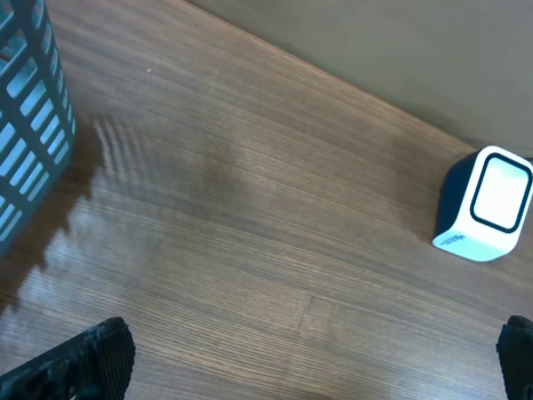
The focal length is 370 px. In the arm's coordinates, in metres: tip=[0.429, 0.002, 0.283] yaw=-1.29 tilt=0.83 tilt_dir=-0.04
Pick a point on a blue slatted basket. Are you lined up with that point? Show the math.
Blue slatted basket: at (14, 126)
Where the gripper would land, going straight down: (218, 330)
Offset right in the picture ≈ -0.147 m
Offset up in the picture ≈ 0.121 m
Picture right, in the arm's axes = (cos(yaw), sin(yaw)) = (cos(-1.29), sin(-1.29)) = (0.277, -0.961)
Picture up, in the arm's axes = (-sin(yaw), cos(yaw)) = (0.961, 0.277)
Move = offset right · picture right + offset up · picture up = -0.147 · (0.277, -0.961) + 0.121 · (0.961, 0.277) = (0.076, 0.175) m
Goal = tip + move = (0.429, 0.002) + (0.076, 0.175) = (0.505, 0.177) m
Distance to move = √(0.076² + 0.175²) = 0.191 m
Lined up (within 0.02 m)? 0.191 ≥ 0.02, so no
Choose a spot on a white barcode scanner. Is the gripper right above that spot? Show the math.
White barcode scanner: at (489, 188)
Where the gripper would land, going straight down: (218, 330)
Offset right in the picture ≈ 0.283 m
Offset up in the picture ≈ 0.159 m
Picture right, in the arm's axes = (cos(yaw), sin(yaw)) = (cos(-1.29), sin(-1.29)) = (0.277, -0.961)
Picture up, in the arm's axes = (-sin(yaw), cos(yaw)) = (0.961, 0.277)
Move = offset right · picture right + offset up · picture up = 0.283 · (0.277, -0.961) + 0.159 · (0.961, 0.277) = (0.231, -0.228) m
Goal = tip + move = (0.429, 0.002) + (0.231, -0.228) = (0.660, -0.226) m
Distance to move = √(0.231² + (-0.228)²) = 0.325 m
Lined up (within 0.02 m)? 0.325 ≥ 0.02, so no
